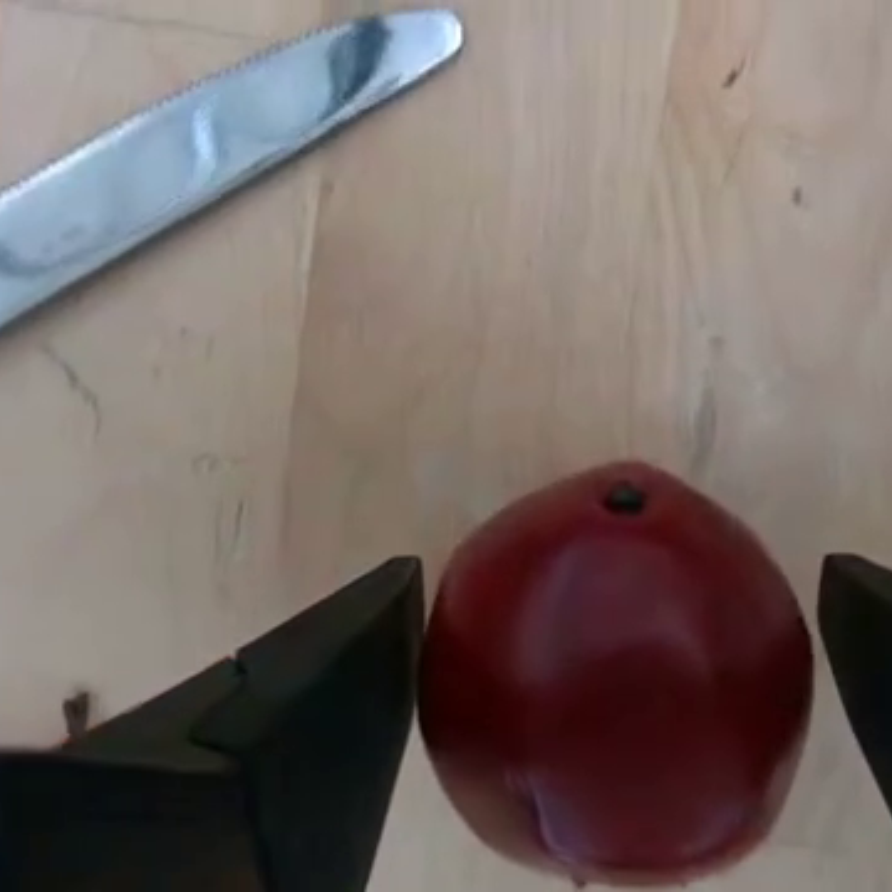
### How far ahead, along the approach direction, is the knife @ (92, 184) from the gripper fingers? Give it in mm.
22 mm

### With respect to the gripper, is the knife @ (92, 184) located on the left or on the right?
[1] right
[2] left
[2] left

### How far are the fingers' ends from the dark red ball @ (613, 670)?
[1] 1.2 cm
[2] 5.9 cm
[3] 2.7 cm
[3] 2.7 cm

